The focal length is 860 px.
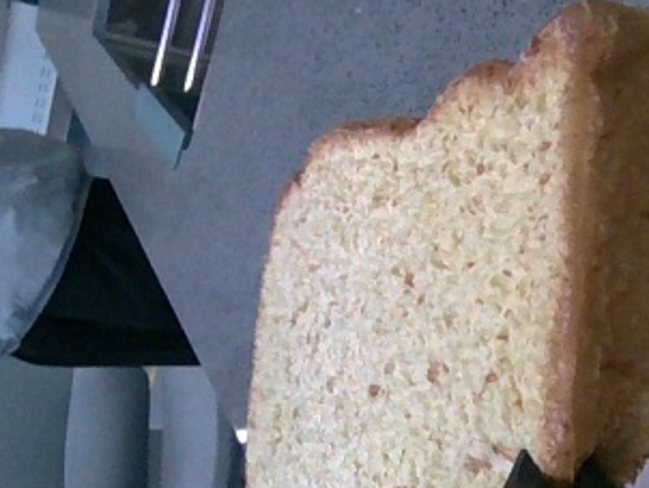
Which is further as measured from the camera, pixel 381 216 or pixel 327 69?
pixel 327 69

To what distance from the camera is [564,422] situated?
3.54 inches

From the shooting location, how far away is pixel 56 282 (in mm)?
1174

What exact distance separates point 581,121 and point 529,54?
0.01 m

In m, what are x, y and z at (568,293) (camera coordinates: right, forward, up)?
(0.027, 0.091, -0.005)

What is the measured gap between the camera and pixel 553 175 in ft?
0.31

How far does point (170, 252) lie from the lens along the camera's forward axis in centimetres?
74.7

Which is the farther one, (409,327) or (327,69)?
(327,69)

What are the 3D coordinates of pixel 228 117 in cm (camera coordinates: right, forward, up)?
(-6.7, 65.0, 9.2)

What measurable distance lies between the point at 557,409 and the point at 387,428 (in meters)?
0.05

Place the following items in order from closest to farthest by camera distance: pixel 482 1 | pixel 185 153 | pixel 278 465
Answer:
pixel 278 465 < pixel 482 1 < pixel 185 153

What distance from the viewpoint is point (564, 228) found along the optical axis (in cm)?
9.2

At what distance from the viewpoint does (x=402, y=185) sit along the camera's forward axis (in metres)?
0.14

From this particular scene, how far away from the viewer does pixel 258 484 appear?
0.19 metres

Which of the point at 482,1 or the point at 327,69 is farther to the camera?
the point at 327,69

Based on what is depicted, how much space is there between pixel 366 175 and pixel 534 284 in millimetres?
64

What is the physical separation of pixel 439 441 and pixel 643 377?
0.117 feet

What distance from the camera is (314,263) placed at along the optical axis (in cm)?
17.6

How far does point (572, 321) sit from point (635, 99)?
0.083 ft

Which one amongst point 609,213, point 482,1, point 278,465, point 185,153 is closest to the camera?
point 609,213

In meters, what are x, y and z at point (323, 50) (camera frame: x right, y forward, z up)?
(0.001, 0.498, 0.110)

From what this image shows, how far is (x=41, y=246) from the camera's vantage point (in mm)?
1158

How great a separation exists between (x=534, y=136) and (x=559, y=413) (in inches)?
1.29
